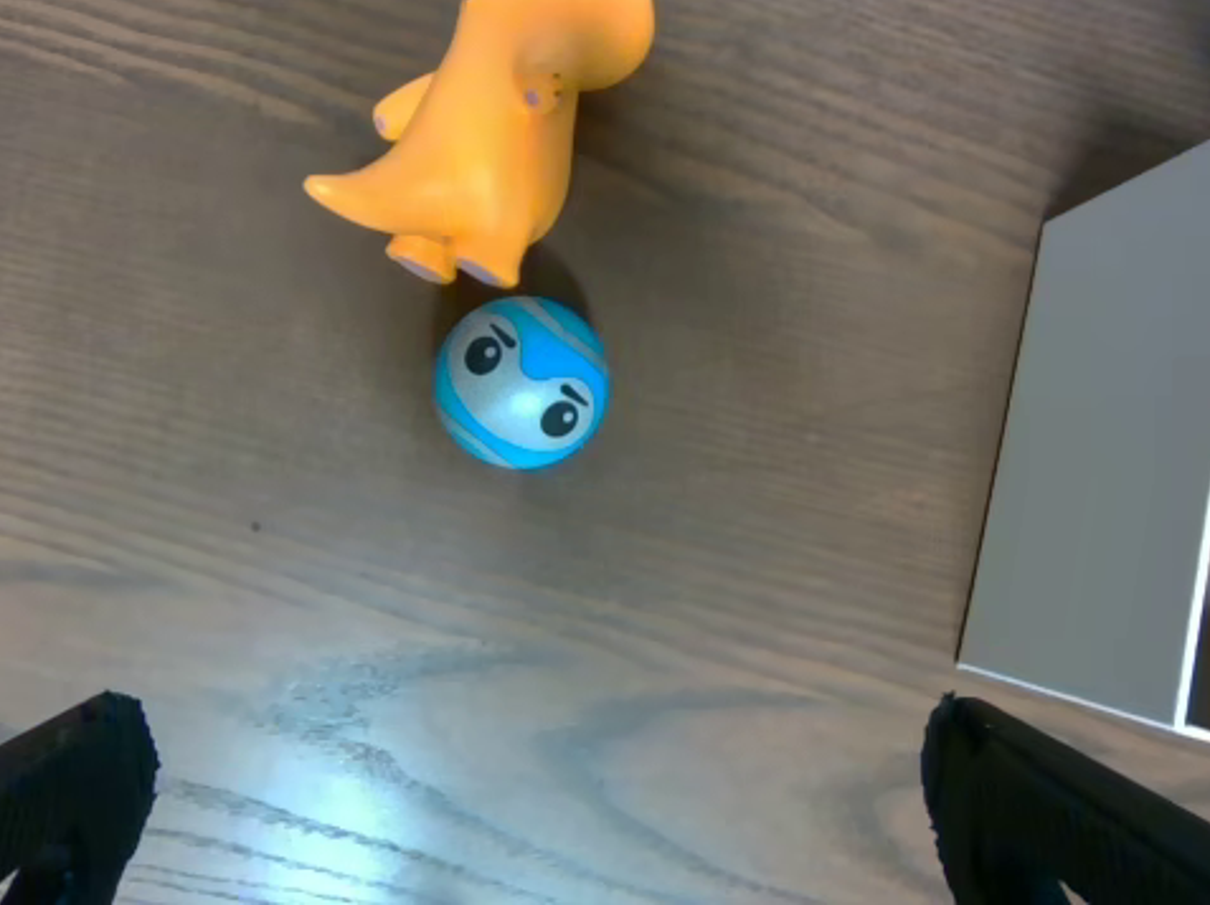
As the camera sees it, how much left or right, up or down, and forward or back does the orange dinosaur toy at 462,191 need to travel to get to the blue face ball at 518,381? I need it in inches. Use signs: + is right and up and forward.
0.7, -2.4, -0.3
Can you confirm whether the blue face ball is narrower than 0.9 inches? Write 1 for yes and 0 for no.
0
